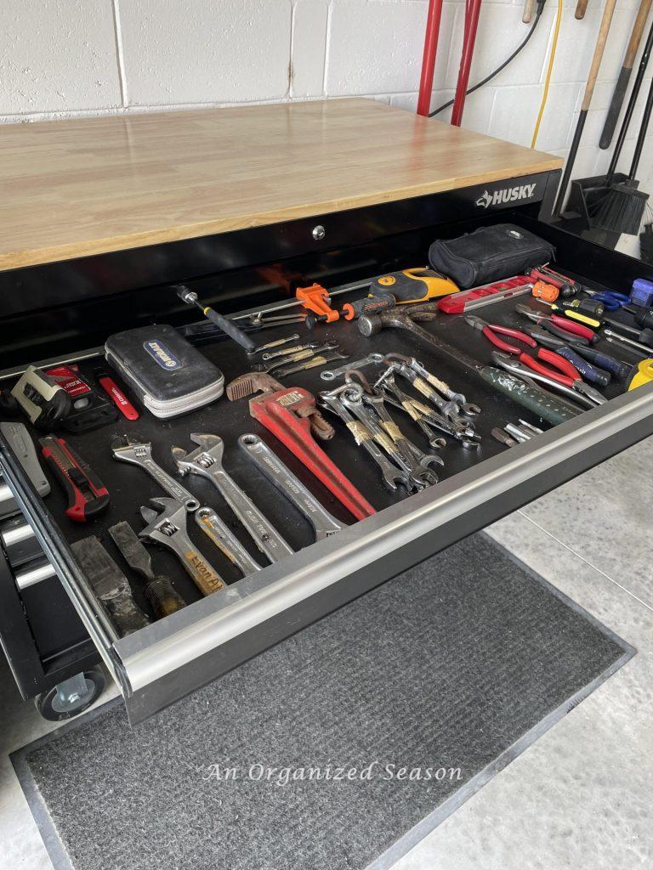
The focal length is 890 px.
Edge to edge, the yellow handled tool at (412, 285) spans 0.06 meters.
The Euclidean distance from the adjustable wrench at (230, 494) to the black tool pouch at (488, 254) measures 0.78 meters.
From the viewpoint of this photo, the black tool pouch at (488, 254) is 1.71 meters away.
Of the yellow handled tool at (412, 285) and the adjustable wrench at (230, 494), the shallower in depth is the adjustable wrench.
